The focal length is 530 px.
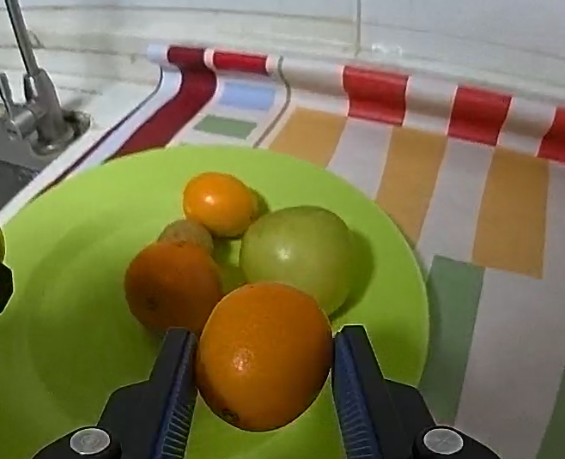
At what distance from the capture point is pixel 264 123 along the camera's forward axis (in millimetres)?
359

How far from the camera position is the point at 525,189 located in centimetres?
29.4

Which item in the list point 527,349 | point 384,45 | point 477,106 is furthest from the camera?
point 384,45

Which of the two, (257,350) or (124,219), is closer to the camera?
(257,350)

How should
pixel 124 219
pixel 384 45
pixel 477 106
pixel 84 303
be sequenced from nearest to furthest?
pixel 84 303
pixel 124 219
pixel 477 106
pixel 384 45

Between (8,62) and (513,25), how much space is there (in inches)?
17.95

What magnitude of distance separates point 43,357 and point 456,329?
0.610 ft

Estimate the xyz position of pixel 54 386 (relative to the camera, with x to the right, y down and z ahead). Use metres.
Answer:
(-0.097, 0.069, 0.206)

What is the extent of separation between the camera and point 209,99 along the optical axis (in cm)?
38.6

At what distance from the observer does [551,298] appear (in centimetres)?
23.4

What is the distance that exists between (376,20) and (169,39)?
0.16 m

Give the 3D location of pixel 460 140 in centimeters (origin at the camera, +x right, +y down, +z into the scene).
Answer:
(11.7, -5.7, 33.0)

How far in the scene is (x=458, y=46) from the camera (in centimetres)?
31.5

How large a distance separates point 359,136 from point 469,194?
8.5cm

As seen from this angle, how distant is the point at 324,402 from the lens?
19.4cm

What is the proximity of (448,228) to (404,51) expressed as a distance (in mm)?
131

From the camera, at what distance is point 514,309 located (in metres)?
0.23

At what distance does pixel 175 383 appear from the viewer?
9.4cm

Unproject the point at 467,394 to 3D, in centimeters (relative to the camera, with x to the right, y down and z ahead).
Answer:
(7.7, 6.9, 20.4)

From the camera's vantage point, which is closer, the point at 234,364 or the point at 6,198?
the point at 234,364

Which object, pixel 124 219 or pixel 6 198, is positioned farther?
pixel 6 198

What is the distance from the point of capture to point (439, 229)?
0.27 meters

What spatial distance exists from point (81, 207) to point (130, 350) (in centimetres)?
9.6
